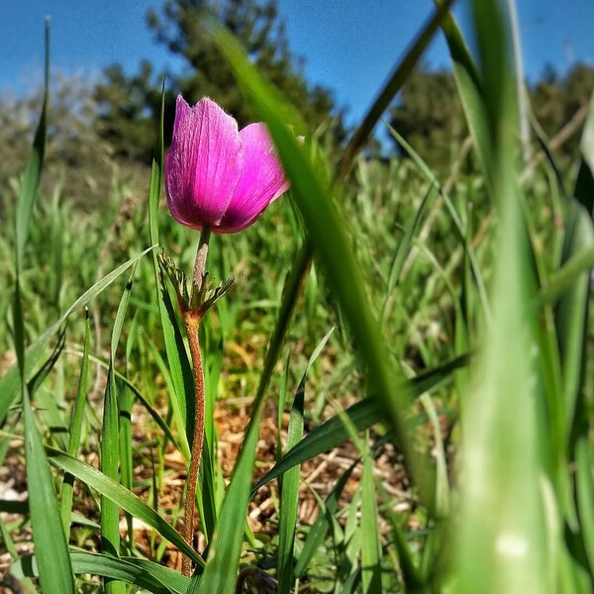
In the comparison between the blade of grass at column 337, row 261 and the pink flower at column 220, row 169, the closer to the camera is the blade of grass.
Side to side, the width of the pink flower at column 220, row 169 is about 1.6 inches.
